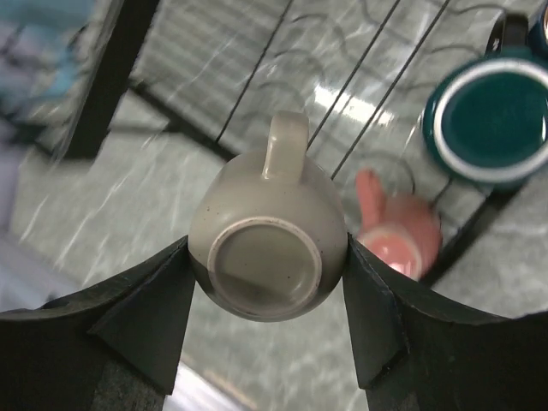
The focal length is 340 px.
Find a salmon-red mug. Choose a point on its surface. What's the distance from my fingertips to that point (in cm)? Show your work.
Where the fingertips would meet: pixel (268, 245), depth ~ 14.9 cm
Salmon-red mug: pixel (400, 231), depth ~ 23.1 cm
Forward = object depth - fingertip depth = 23.1 - 14.9 = 8.2 cm
Right of the fingertips ~ 8.8 cm
Down from the fingertips ~ 0.1 cm
Distance = sqrt(forward**2 + right**2 + down**2) = sqrt(8.2**2 + 8.8**2 + 0.1**2) = 12.0 cm
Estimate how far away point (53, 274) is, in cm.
52.8
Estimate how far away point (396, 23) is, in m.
0.30
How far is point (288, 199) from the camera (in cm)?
11.3
